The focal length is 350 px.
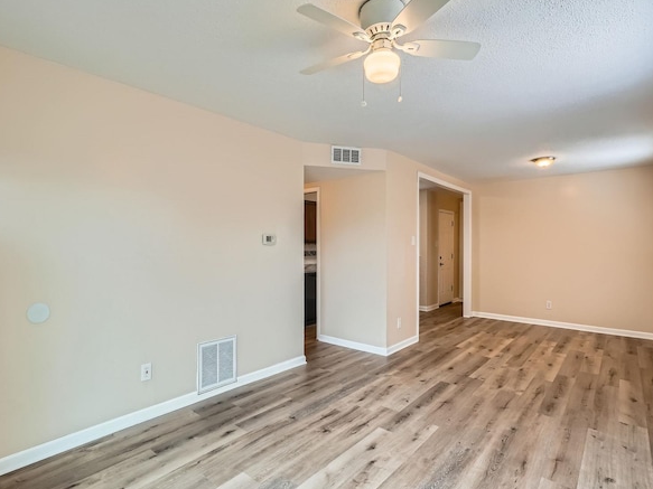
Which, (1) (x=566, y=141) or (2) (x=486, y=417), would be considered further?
(1) (x=566, y=141)

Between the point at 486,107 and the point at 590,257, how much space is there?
3860 mm

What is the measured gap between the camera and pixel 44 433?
2158 mm

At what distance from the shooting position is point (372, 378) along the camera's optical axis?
339cm

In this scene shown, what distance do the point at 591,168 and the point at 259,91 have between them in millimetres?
4903

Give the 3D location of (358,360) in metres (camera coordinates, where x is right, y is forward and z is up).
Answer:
(0.37, 3.91, -1.32)

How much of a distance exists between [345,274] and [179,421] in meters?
2.52

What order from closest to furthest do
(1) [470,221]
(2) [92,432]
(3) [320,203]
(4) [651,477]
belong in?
(4) [651,477] → (2) [92,432] → (3) [320,203] → (1) [470,221]

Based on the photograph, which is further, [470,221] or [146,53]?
[470,221]

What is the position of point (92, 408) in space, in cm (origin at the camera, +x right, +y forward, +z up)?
(-157, 235, -111)

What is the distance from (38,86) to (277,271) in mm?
2264

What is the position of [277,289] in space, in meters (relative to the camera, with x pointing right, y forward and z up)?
(-0.50, 3.55, -0.46)

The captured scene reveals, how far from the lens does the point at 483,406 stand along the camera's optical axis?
110 inches

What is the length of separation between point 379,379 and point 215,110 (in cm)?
287

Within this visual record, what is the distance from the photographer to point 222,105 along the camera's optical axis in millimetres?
2824

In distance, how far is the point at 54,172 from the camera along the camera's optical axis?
7.25 feet

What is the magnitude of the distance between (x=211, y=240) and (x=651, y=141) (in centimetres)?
456

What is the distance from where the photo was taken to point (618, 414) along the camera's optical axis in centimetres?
264

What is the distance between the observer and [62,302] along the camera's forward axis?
223 cm

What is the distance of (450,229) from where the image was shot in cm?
770

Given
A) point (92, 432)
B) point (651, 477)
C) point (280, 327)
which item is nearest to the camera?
point (651, 477)

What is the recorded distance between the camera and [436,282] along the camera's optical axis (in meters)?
7.12

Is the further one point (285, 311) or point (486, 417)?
point (285, 311)
